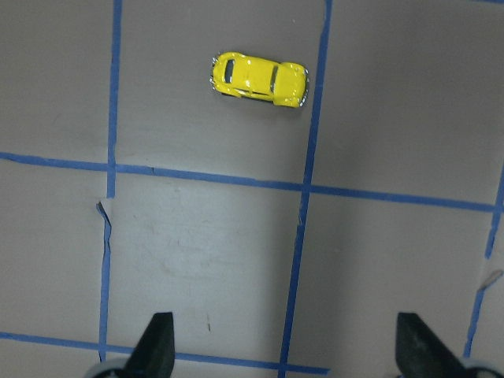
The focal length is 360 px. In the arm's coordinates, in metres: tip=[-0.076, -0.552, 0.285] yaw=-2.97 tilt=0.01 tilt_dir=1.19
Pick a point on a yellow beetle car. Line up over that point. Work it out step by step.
Yellow beetle car: at (240, 75)
Going straight down, the gripper lands at: (265, 211)
Offset right in the image ≈ -0.028 m
Offset up in the image ≈ 0.156 m
Image right, in the arm's axes = (cos(yaw), sin(yaw)) = (cos(-2.97), sin(-2.97)) = (-0.985, -0.171)
Image up, in the arm's axes = (-sin(yaw), cos(yaw)) = (0.171, -0.985)
Move = offset right * image right + offset up * image up = -0.028 * (-0.985, -0.171) + 0.156 * (0.171, -0.985) = (0.054, -0.149) m
New position = tip + move = (-0.076, -0.552) + (0.054, -0.149) = (-0.022, -0.701) m
Length of the move = sqrt(0.054^2 + (-0.149)^2) = 0.158 m
Lined up already (within 0.02 m)? 0.158 >= 0.02, so no
